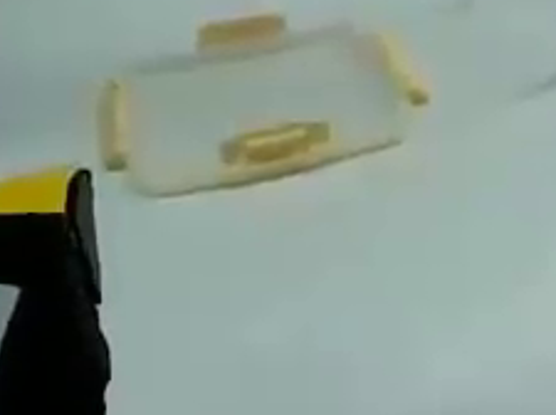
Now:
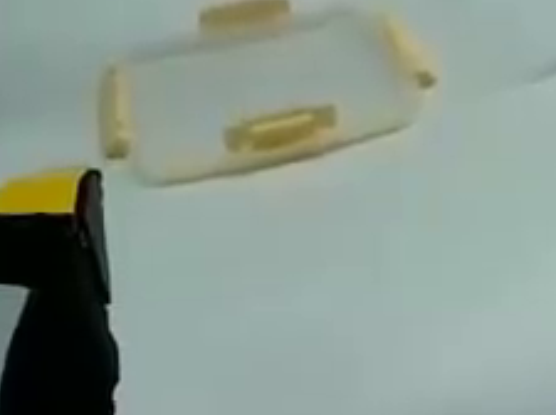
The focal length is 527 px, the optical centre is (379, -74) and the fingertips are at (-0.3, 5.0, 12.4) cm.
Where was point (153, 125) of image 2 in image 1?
[151, 138]
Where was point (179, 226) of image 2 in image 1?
[175, 236]
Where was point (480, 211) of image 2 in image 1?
[472, 224]
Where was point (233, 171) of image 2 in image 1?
[229, 184]
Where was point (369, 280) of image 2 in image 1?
[360, 291]
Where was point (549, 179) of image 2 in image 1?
[543, 193]
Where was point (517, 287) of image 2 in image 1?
[510, 298]
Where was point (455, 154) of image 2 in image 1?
[448, 169]
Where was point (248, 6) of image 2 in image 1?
[245, 23]
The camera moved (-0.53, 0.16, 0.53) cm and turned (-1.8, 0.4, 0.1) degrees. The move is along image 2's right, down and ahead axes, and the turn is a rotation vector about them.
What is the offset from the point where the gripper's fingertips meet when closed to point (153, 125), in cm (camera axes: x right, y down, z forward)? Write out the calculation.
In image 1: (151, 138)
Lens distortion: too large to triangulate
Depth by eye ≈ 27.5 cm
Right of the camera ≈ -13.3 cm
Down from the camera ≈ 11.8 cm
Offset = (right, down, depth) − fingertips = (-13.3, 11.8, 27.5) − (-0.3, 5.0, 12.4) = (-13.0, 6.8, 15.1) cm
Between the fingers? no
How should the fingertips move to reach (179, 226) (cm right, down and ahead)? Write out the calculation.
In image 1: (175, 236)
Lens distortion: too large to triangulate
Depth by eye ≈ 22.2 cm
Right of the camera ≈ -10.2 cm
Down from the camera ≈ 15.2 cm
Offset = (right, down, depth) − fingertips = (-10.2, 15.2, 22.2) − (-0.3, 5.0, 12.4) = (-9.9, 10.2, 9.8) cm
Between the fingers? no
